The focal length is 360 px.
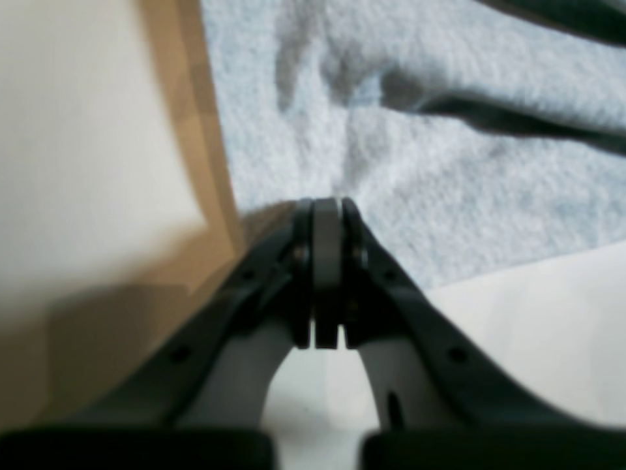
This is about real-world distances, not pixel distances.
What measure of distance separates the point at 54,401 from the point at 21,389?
0.013m

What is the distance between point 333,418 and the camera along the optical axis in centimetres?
14.0

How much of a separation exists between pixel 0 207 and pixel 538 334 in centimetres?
20.4

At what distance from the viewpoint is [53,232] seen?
0.422ft

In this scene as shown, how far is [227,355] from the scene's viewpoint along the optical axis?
6.6 cm

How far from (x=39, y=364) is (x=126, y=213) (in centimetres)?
6.6

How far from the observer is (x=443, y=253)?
116 mm

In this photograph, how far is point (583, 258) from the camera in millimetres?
128

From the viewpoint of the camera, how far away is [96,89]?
12.3cm

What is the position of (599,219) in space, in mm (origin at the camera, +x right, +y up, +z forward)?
(104, 6, 124)

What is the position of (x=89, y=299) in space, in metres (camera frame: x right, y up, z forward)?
(-0.081, -0.024, 0.131)

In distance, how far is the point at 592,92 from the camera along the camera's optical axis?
11.7 cm

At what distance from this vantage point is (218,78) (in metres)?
0.119

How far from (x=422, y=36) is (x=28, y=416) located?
19.7 centimetres

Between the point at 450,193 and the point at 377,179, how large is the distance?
0.080 feet

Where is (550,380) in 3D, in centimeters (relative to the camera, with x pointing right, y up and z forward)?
(9.4, -5.8, 13.6)

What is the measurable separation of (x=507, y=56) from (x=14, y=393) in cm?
21.4

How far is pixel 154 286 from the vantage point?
130mm
